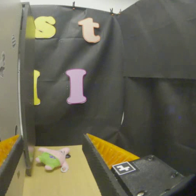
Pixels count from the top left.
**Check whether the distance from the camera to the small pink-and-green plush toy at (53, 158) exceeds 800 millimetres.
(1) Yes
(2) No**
2

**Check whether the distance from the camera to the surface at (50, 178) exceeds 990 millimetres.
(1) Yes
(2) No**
2

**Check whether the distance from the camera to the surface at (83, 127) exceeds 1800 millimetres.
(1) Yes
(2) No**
2

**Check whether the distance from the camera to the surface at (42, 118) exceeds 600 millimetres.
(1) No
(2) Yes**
2

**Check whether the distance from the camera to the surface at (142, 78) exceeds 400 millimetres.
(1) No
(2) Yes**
2

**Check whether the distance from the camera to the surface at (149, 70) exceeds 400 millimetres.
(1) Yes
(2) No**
1

